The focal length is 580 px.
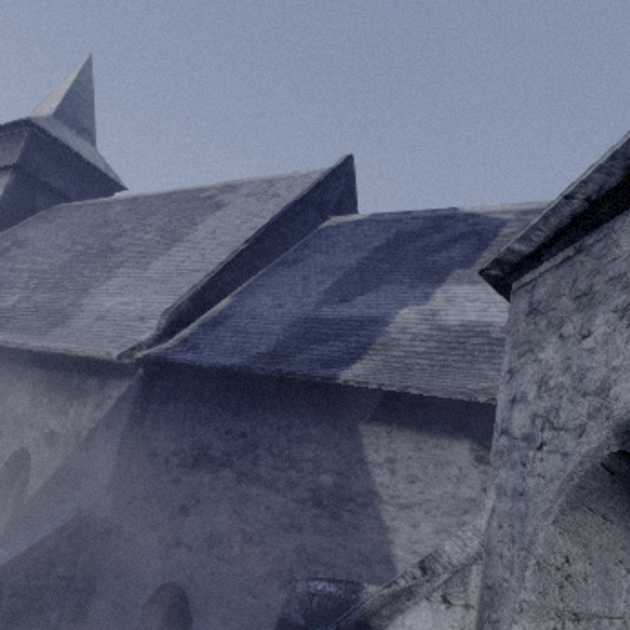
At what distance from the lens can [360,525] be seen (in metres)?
6.75

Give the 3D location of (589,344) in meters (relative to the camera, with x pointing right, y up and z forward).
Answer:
(1.23, -0.14, 2.62)

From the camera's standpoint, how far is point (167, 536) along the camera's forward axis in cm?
822

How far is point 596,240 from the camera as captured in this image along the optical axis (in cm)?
281

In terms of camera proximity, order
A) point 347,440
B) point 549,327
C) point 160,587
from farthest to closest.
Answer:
point 160,587
point 347,440
point 549,327

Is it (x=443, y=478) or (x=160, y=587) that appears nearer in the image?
(x=443, y=478)

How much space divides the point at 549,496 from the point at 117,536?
7.84 m

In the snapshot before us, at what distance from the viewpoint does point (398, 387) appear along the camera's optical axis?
6.41 meters

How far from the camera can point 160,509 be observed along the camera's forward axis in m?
8.47

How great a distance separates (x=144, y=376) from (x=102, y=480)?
1707 mm

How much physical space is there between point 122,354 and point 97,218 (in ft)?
32.3

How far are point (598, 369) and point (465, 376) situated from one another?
13.5 ft

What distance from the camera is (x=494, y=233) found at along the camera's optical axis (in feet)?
33.7

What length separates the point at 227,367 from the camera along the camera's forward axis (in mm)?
7973

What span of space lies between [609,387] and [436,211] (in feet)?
33.2

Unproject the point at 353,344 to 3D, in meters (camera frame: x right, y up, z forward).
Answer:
(0.52, -0.42, 8.01)

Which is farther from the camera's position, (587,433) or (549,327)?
(549,327)

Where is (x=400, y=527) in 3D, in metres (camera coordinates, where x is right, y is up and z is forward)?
(0.97, -2.43, 6.50)

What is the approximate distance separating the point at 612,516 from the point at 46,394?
10035 mm

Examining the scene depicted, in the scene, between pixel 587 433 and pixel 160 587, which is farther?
pixel 160 587

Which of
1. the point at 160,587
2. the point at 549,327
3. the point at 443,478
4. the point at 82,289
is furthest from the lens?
the point at 82,289

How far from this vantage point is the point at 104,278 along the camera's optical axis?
12723mm

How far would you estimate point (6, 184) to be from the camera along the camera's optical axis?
20.2 m
